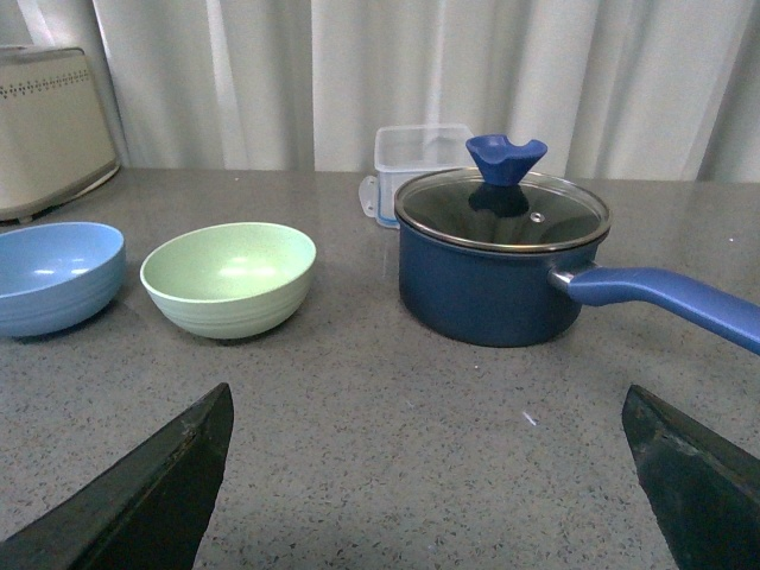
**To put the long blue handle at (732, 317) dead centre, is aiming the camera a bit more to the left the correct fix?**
no

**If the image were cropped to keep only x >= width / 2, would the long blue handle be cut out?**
no

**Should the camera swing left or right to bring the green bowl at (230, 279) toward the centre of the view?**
left

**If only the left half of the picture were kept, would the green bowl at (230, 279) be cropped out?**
no

